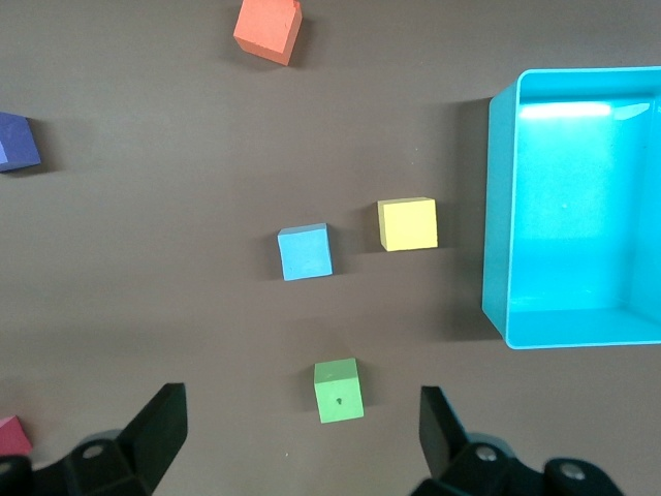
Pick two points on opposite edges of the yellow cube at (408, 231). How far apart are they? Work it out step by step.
Real span: about 6.4 cm
Edges: (406, 198), (410, 250)
Span in the image = sqrt((410 - 406)^2 + (250 - 198)^2) = 52 px
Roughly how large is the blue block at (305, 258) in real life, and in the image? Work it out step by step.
Real span: about 6.4 cm
Edges: (301, 227), (308, 277)
Span in the image = sqrt((308 - 301)^2 + (277 - 227)^2) = 50 px
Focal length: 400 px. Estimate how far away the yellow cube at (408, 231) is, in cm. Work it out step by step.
Depth = focal length * real span / span in the image = 400 * 6.4 / 52 = 49.2 cm
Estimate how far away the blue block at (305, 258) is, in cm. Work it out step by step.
Depth = focal length * real span / span in the image = 400 * 6.4 / 50 = 51.2 cm
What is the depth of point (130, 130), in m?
0.526
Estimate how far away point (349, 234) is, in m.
0.558
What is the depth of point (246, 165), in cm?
53.8
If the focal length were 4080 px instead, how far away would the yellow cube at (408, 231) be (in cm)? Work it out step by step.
Depth = focal length * real span / span in the image = 4080 * 6.4 / 52 = 502.2 cm
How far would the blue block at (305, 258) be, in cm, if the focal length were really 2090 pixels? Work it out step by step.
Depth = focal length * real span / span in the image = 2090 * 6.4 / 50 = 267.5 cm
